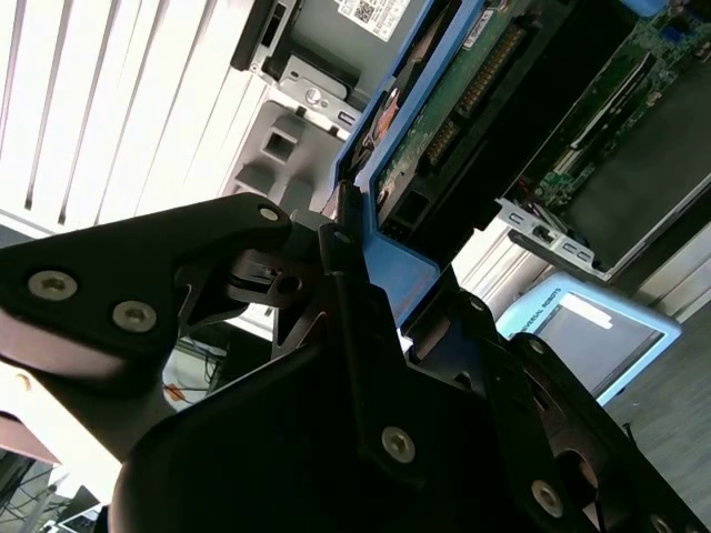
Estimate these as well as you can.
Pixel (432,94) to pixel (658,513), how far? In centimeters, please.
12.1
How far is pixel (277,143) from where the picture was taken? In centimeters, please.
45.1
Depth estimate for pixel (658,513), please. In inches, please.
3.3
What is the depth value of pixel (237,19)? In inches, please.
16.5
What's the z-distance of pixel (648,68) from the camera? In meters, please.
0.358
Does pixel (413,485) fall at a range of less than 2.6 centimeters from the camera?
no
